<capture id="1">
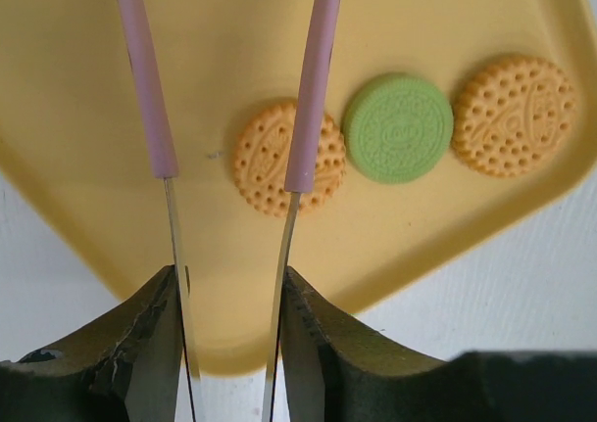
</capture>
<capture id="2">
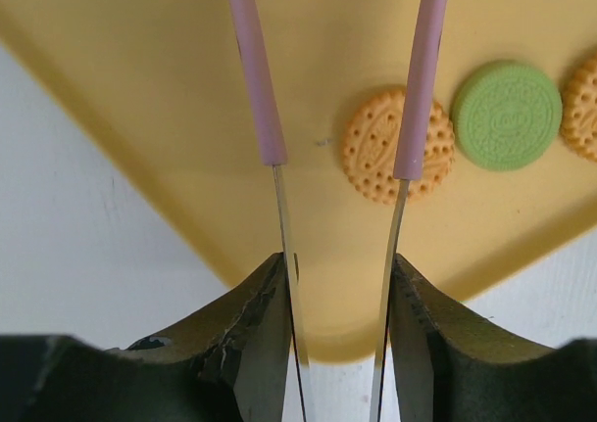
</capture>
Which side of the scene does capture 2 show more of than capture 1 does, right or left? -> left
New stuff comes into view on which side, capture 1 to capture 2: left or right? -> left
